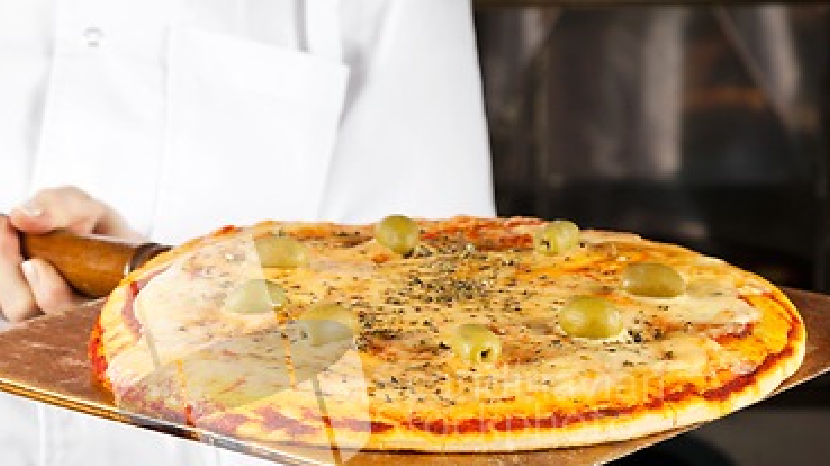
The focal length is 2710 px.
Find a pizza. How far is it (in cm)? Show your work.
Position in the image: (441, 338)
Endpoints: (97, 338), (799, 338)
Apparent size = 799 - 97 = 702 px
True size: about 31.5 cm
Depth = focal length * true size / apparent size = 2710 * 31.5 / 702 = 121.6 cm
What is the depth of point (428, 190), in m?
1.58
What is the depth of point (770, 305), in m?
1.26
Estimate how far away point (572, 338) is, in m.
1.21
